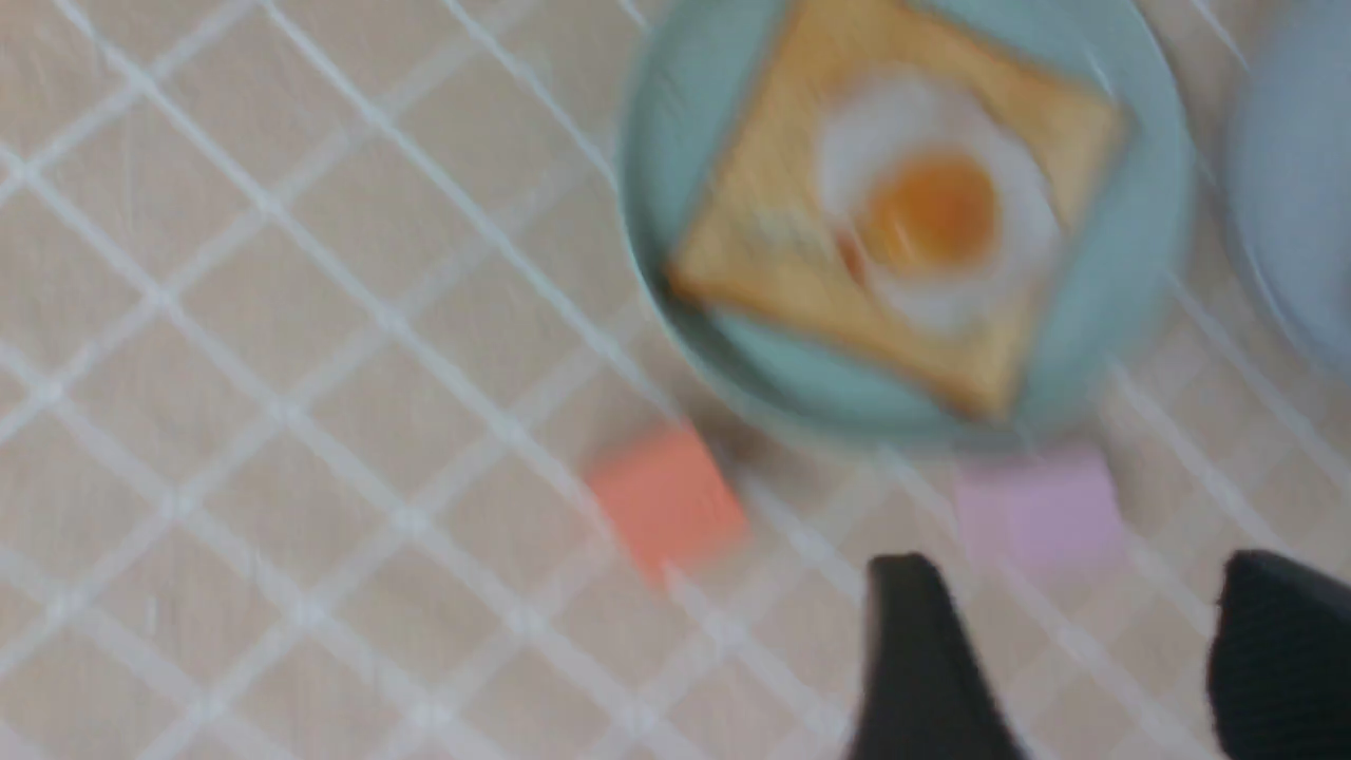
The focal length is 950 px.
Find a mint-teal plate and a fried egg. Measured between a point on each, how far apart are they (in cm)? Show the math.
Mint-teal plate: pixel (795, 386), depth ≈ 30.4 cm
Fried egg: pixel (931, 181), depth ≈ 29.3 cm
Offset across the image ≈ 7.4 cm
Depth offset = 30.4 - 29.3 = 1.1 cm
Total distance = √(offset across the image² + depth offset²) = √(7.4² + 1.1²) = 7.5 cm
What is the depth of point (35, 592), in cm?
26.5
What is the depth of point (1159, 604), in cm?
33.7
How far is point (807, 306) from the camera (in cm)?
28.7
